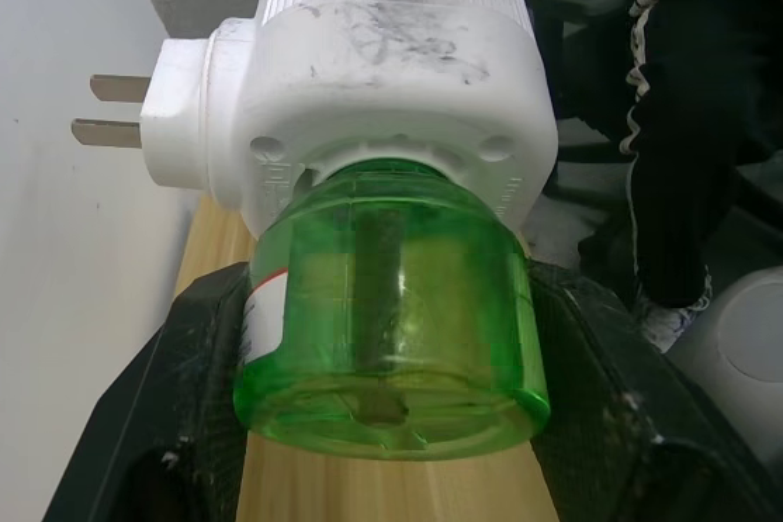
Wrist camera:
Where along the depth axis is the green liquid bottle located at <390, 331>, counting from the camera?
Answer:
It's 2.4 inches away.
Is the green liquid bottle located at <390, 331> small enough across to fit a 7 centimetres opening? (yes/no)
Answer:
yes
